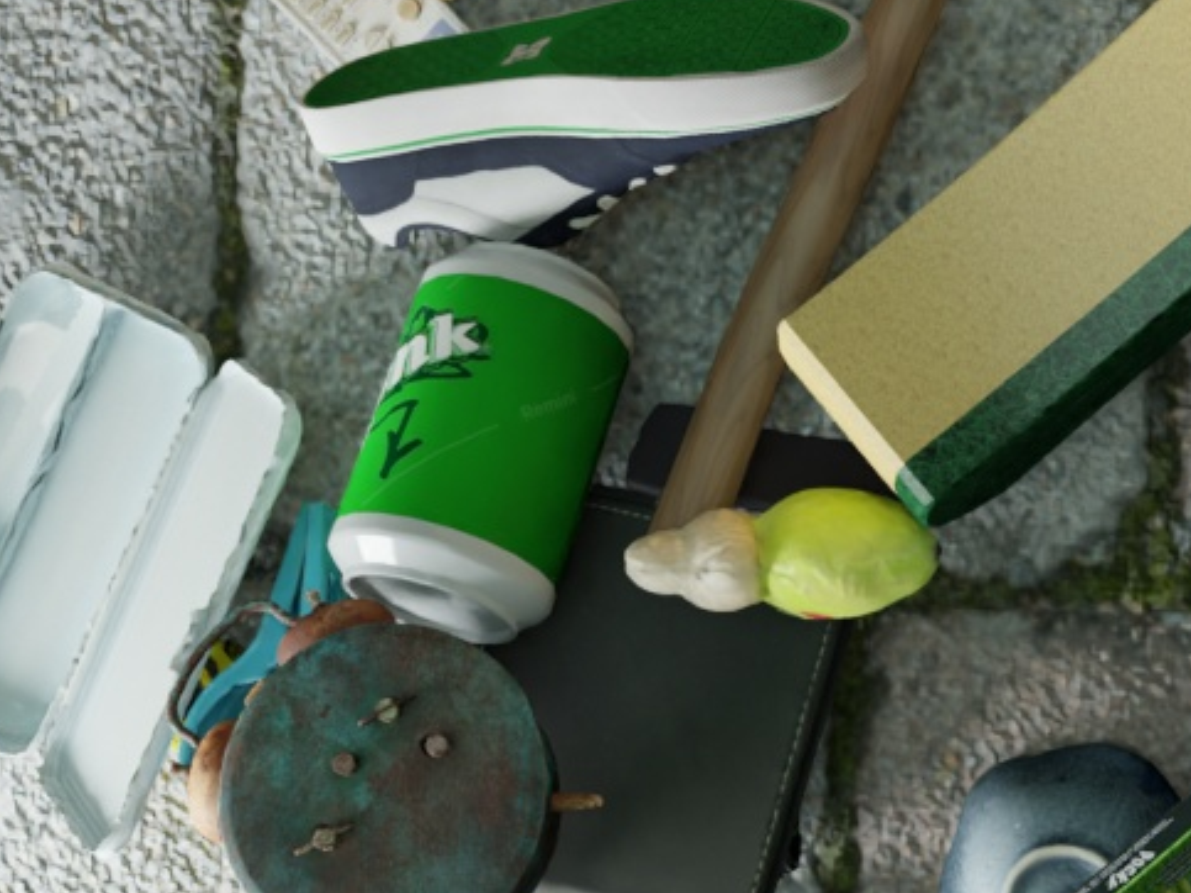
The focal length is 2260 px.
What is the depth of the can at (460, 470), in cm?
87.4
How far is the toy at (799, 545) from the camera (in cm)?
82.9
